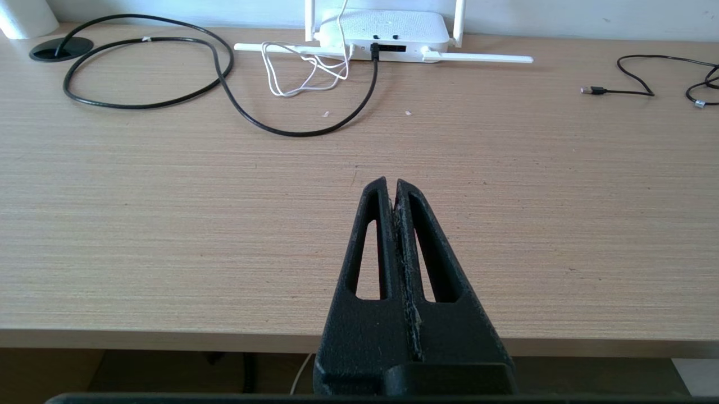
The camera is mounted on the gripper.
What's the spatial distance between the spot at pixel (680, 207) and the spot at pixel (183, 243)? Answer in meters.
0.521
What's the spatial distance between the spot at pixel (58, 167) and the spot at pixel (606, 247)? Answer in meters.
0.582
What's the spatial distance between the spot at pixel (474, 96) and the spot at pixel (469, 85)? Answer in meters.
0.032
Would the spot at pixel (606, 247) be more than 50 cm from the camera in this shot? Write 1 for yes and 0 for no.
0
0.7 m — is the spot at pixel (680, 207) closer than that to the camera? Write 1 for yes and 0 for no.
1
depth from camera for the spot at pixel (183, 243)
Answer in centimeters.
33.2
